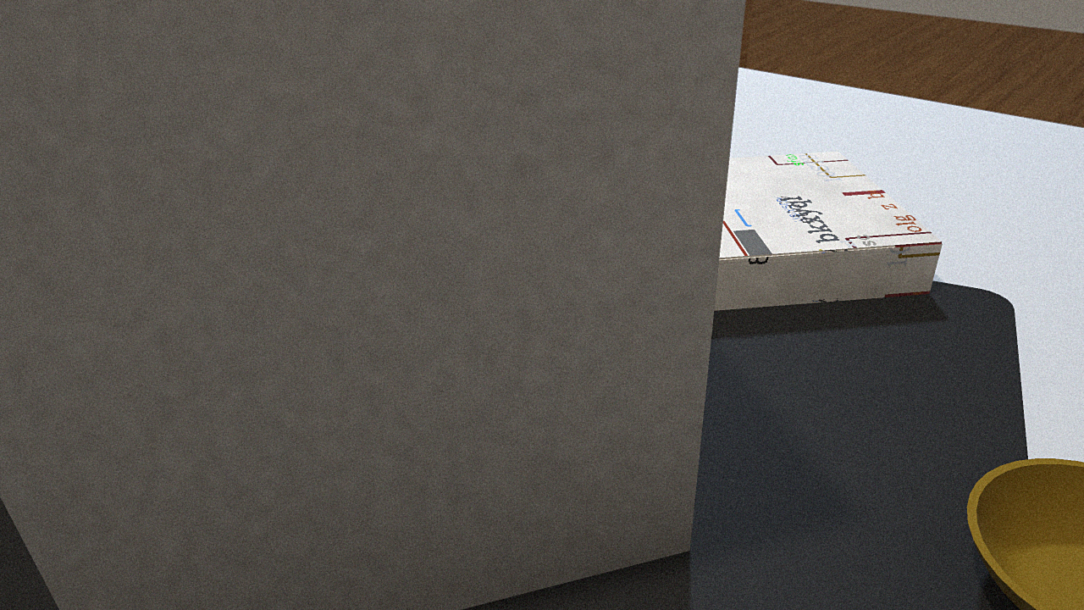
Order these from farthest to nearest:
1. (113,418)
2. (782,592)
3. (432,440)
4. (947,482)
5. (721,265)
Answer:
1. (721,265)
2. (947,482)
3. (782,592)
4. (432,440)
5. (113,418)

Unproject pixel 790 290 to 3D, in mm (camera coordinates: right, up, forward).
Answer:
(135, 8, 437)

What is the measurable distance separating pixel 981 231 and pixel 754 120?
0.24m

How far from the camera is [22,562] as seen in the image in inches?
11.88

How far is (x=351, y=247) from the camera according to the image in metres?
0.20

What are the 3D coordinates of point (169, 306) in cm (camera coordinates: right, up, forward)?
(-9.0, 0.0, 19.4)

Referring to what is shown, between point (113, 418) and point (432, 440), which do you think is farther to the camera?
point (432, 440)

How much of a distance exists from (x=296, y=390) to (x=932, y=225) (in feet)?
1.47

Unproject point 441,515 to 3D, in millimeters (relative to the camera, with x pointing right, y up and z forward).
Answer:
(-32, -66, 254)

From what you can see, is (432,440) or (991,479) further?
(991,479)

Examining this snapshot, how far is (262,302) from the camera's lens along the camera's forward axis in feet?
0.66

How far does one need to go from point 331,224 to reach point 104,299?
0.06 m

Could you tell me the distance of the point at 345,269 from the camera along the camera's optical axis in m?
0.20

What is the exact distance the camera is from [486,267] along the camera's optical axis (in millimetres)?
213

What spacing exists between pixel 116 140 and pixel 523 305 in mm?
106

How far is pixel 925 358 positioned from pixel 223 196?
1.118 ft

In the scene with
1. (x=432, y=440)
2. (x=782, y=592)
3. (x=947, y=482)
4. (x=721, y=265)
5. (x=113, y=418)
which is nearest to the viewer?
(x=113, y=418)

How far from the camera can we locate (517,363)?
232mm

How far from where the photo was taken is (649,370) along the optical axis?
0.25m

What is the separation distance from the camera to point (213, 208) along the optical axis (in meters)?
0.18

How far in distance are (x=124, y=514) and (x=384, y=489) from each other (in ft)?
0.23

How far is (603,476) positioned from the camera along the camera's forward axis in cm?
26.6
